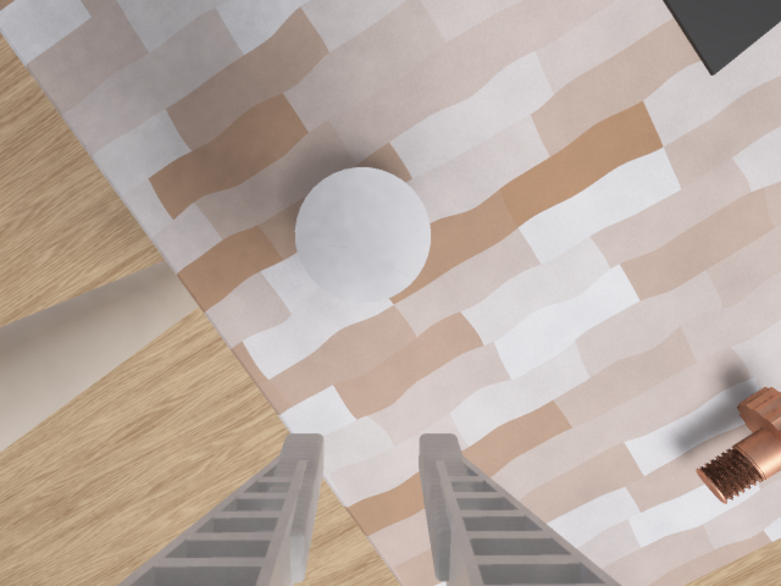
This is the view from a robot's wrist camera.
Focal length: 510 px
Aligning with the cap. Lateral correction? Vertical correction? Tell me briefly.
Move 0.003 metres to the left and 0.046 metres up to align with the cap.

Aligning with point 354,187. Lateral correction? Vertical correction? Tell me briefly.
Move 0.006 metres to the left and 0.062 metres up to align with point 354,187.

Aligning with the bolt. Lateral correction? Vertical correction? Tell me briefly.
Move 0.146 metres to the right and 0.039 metres down to align with the bolt.

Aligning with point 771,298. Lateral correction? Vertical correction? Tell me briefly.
Move 0.162 metres to the right and 0.017 metres up to align with point 771,298.

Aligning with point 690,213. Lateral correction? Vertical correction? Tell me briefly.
Move 0.124 metres to the right and 0.052 metres up to align with point 690,213.

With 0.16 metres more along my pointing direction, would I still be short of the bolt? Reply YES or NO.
NO

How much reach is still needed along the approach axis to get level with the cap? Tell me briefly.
0.065 metres.

